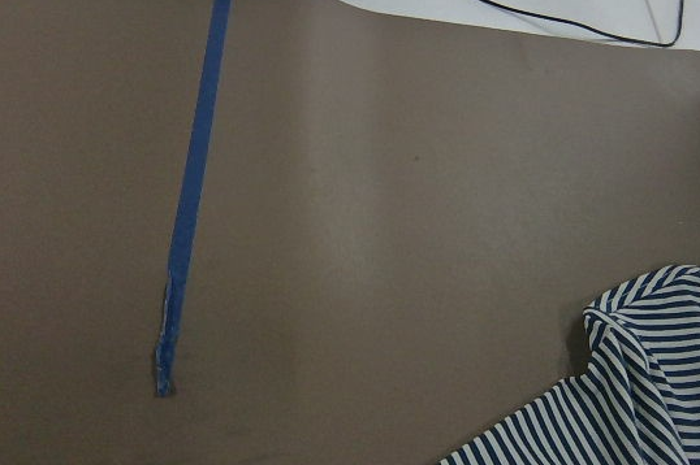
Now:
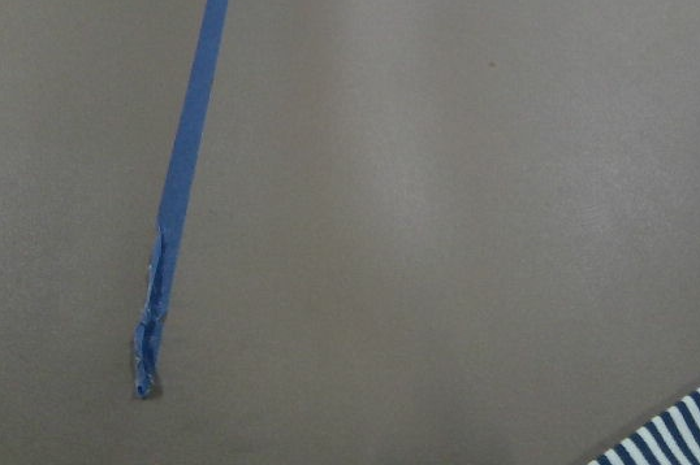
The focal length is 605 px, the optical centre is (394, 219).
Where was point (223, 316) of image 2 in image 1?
[219, 339]
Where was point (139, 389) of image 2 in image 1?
[160, 390]
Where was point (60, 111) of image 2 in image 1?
[89, 173]
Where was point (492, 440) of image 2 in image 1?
[401, 430]
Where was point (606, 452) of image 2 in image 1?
[474, 439]
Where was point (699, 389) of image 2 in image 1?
[535, 399]
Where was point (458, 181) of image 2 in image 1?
[388, 247]
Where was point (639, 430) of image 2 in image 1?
[495, 425]
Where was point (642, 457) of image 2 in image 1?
[495, 442]
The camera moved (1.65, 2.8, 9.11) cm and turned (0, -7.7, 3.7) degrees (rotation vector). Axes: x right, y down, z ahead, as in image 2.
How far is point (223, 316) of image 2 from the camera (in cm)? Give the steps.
Same point in image 1: (219, 339)
Lens distortion: small
With the camera's turn undone = (219, 339) rotated by (0, 7.7, -3.7) degrees = (312, 344)
Shift in x = 312 - 223 = 89 px
Pixels from centre = 312 - 394 = -82 px
Depth = (focal length * move right - pixels from centre * move ahead) / shift = (605 * 1.65 - (-82) * 9.11) / 89 = (998.25 - (-747.02)) / 89 = 1745.27 / 89 = 19.6 cm
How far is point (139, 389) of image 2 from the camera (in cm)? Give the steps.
Same point in image 1: (160, 390)
Lens distortion: small
With the camera's turn undone = (160, 390) rotated by (0, 7.7, -3.7) degrees = (260, 395)
Shift in x = 260 - 139 = 121 px
Pixels from centre = 260 - 394 = -134 px
Depth = (focal length * move right - pixels from centre * move ahead) / shift = (605 * 1.65 - (-134) * 9.11) / 121 = (998.25 - (-1220.74)) / 121 = 2218.99 / 121 = 18.3 cm
